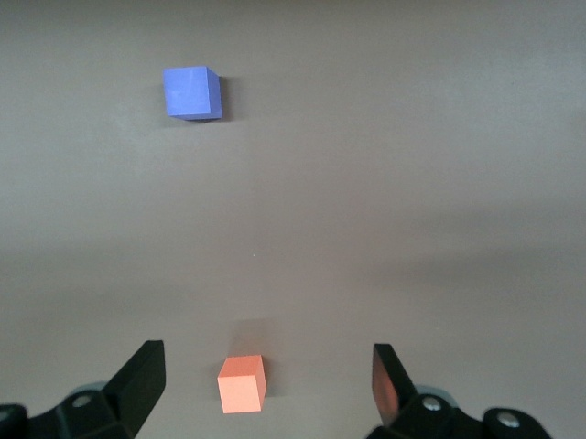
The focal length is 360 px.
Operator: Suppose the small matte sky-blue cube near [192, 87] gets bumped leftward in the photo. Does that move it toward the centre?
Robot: no
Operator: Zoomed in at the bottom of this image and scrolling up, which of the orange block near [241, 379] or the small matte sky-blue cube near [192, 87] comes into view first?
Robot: the orange block
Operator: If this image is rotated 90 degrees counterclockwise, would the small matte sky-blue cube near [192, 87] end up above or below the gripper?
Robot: below
